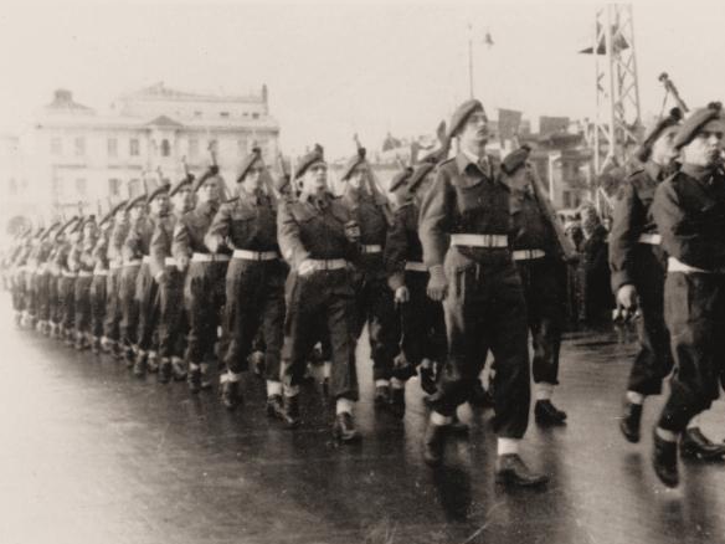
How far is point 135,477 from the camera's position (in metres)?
6.42

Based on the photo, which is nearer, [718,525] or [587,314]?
[718,525]

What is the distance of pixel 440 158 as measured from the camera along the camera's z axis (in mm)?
9813

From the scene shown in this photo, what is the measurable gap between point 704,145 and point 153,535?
3585 millimetres

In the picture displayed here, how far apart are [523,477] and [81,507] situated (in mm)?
2548

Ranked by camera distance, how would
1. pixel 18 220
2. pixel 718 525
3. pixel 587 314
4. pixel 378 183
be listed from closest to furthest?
pixel 718 525, pixel 378 183, pixel 587 314, pixel 18 220

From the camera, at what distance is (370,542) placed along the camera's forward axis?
4790 millimetres

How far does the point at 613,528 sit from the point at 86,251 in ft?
41.6

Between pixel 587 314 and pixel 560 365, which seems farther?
pixel 587 314

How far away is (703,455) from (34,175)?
2463 inches

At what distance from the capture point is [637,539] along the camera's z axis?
4.66m

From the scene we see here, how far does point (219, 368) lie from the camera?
11097 millimetres

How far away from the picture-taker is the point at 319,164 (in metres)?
8.00

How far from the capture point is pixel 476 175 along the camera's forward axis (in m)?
6.04

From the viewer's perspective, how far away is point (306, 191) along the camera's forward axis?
26.3ft

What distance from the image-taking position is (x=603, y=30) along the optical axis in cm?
1653

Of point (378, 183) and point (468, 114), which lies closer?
point (468, 114)

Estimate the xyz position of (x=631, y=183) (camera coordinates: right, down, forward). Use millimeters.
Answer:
(1766, -583, 6530)

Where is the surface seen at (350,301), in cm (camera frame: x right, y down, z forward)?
(-9, 22, 762)

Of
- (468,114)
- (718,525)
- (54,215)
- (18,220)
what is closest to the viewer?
(718,525)

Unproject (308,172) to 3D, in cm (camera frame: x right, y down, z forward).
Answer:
(-44, -81, 804)

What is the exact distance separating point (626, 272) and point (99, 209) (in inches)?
530

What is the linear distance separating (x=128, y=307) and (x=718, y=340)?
9.20 m
